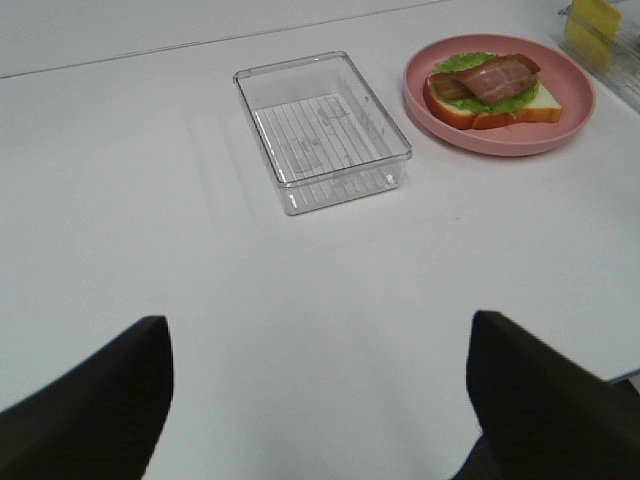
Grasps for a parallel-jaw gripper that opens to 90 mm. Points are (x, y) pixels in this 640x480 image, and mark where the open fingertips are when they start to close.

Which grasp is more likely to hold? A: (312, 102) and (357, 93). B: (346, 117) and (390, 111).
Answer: B

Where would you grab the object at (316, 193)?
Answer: [[248, 153], [273, 147]]

